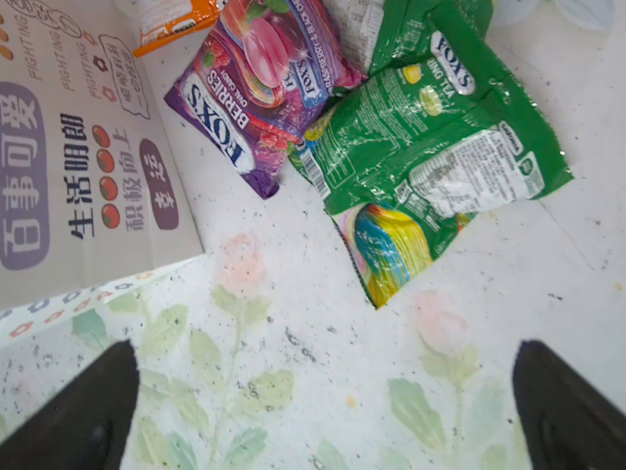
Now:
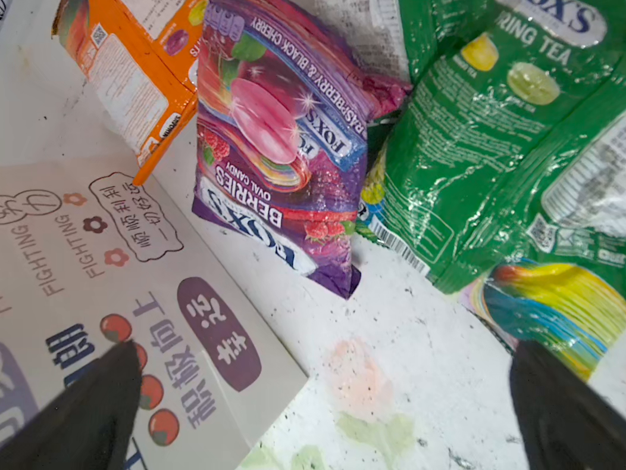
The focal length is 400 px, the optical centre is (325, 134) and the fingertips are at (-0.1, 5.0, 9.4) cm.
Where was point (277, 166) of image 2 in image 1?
[262, 86]
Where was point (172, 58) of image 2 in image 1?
out of view
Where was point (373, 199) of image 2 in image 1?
[313, 137]
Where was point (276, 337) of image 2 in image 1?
[191, 215]
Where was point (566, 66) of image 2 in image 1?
[449, 99]
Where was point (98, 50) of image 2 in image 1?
out of view
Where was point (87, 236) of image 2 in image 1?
[94, 68]
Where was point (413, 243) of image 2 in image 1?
[327, 172]
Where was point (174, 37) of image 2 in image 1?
out of view
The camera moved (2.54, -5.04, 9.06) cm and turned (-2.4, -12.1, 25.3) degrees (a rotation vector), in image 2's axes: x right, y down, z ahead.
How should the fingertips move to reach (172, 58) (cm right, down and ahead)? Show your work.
Match in image 1: out of view, so can't triangulate
Depth by eye ≈ 25.1 cm
Right of the camera ≈ -9.6 cm
Down from the camera ≈ -4.5 cm
From the fingertips = (right, down, depth) - fingertips = (-9.6, -4.5, 25.1) - (-0.1, 5.0, 9.4) = (-9.5, -9.5, 15.7) cm
Between the fingers? no
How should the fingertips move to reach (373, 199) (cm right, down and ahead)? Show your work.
Match in image 1: (313, 137)
Lens distortion: small
Without the rotation = (313, 137) rotated by (2.4, 12.1, -25.3) degrees = (394, 107)
Parallax in y = 107 - 199 = -92 px
Pixels from centre = 107 - 134 = -27 px
Depth = (focal length * move down - pixels from centre * move ahead) / parallax = (400 * (-5.04) - (-27) * 9.06) / (-92) = (-2016 - (-244.62)) / (-92) = -1771.38 / (-92) = 19.3 cm
Right of the camera ≈ 2.3 cm
Down from the camera ≈ 2.9 cm
From the fingertips = (right, down, depth) - fingertips = (2.3, 2.9, 19.3) - (-0.1, 5.0, 9.4) = (2.4, -2.1, 9.9) cm
Between the fingers? no
